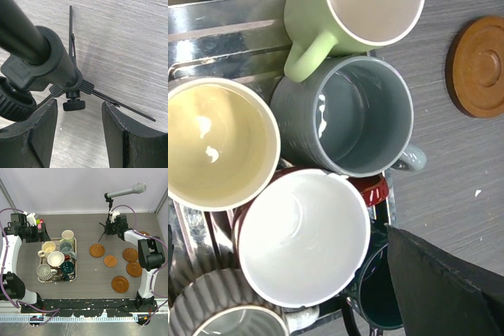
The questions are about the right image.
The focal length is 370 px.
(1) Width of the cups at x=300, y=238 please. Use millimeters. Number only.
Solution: 111
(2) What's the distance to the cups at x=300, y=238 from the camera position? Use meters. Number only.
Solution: 0.357
